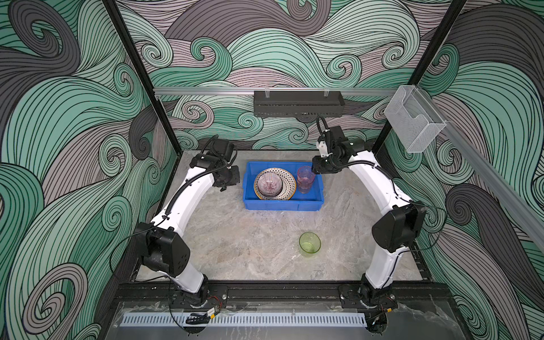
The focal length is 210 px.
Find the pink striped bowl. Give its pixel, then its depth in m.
(270, 184), 0.987 m
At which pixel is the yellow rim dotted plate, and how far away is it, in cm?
(289, 181), 103.7 cm
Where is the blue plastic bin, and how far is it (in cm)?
(252, 200), 100.5 cm
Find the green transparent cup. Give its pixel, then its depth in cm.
(310, 242), 87.1 cm
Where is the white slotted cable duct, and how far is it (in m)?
(126, 319), 0.710 m
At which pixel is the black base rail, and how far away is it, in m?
(129, 295), 0.763 m
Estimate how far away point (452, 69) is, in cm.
75.4
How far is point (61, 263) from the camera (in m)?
0.565
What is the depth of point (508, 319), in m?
0.583
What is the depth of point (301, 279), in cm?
79.5
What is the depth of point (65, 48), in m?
0.573
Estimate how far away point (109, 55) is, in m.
0.737
